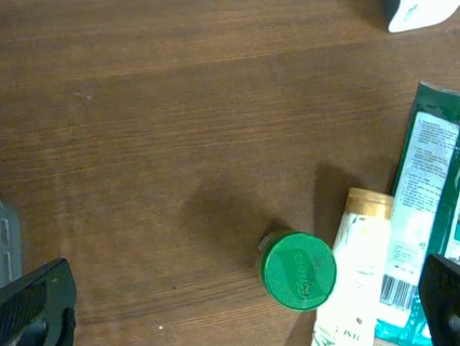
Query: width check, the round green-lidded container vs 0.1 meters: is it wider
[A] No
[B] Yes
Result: A
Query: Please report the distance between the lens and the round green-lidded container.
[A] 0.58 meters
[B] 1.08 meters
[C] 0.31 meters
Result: C
